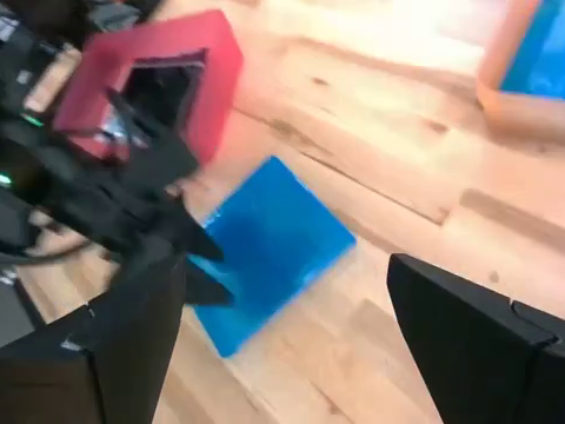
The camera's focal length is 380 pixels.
Q: Not the pixel distance, the real one: how far is the translucent blue jewel case near 273,240 from the orange tray near 522,106? Report lengths in mm. Reply in plain English.
A: From the translucent blue jewel case near 273,240 to the orange tray near 522,106 it is 242 mm.
Q: Not the pixel distance, the real one: how far is the pink tray near 220,42 from the point at 254,187? Report lengths in mm. Reply in plain English.
A: From the pink tray near 220,42 to the point at 254,187 it is 185 mm.
Q: Not the pixel distance, the real one: how far is the point at 253,67 from the point at 285,105? Report lengths in mm. Reply in plain English.
A: From the point at 253,67 to the point at 285,105 it is 84 mm.
Q: Not the pixel distance, the real one: how far is the point at 339,364 from the point at 236,373? Report lengths in mm. Reply in plain English.
A: From the point at 339,364 to the point at 236,373 it is 103 mm.
Q: Not the pixel distance, the real one: how far is the point at 520,238 from the point at 558,64? Report lengths in mm. Reply in plain English.
A: From the point at 520,238 to the point at 558,64 it is 140 mm.
